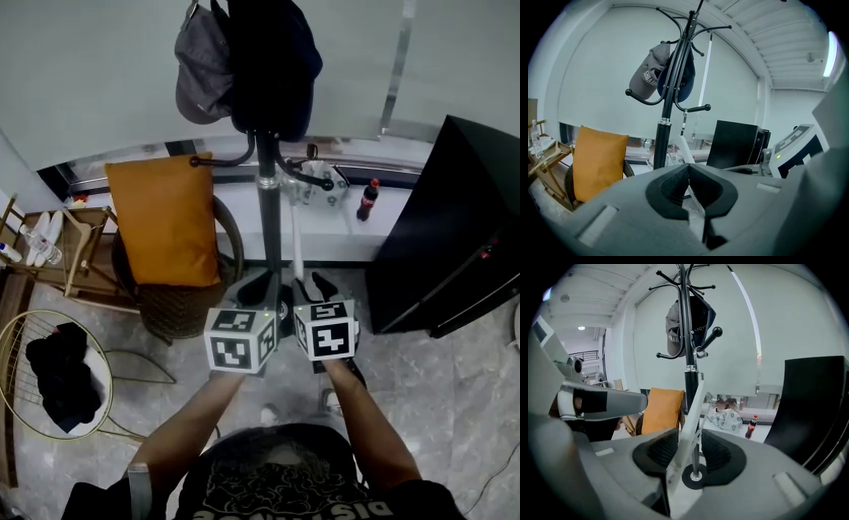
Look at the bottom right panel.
Operator: i need the depth for the surface at 726,380
Robot: Along the camera's viewing axis, the surface at 726,380 is 627mm out.
Operator: Give the depth of the surface at 655,372 relative to the camera.
Robot: The distance from the camera to the surface at 655,372 comes out to 1004mm.
Operator: I want to know how far the surface at 627,365 is from the camera.
Robot: In this image, the depth of the surface at 627,365 is roughly 1101mm.
Operator: Range to the surface at 714,356?
Robot: In camera coordinates, the surface at 714,356 has a depth of 618mm.
Operator: Roughly how far is the surface at 674,370 from the surface at 673,415 in the actual scene?
Robot: The distance from the surface at 674,370 to the surface at 673,415 is 517mm.
Operator: How much is the distance from the surface at 655,372 to the surface at 639,397?
Robot: As the crow flies, the surface at 655,372 to the surface at 639,397 is 1048mm.
Operator: Compute the depth of the surface at 674,370 in camera coordinates.
Robot: The distance between the lens and the surface at 674,370 is 860mm.
Operator: What's the depth to the surface at 639,397?
Robot: The camera depth at the surface at 639,397 is 84mm.
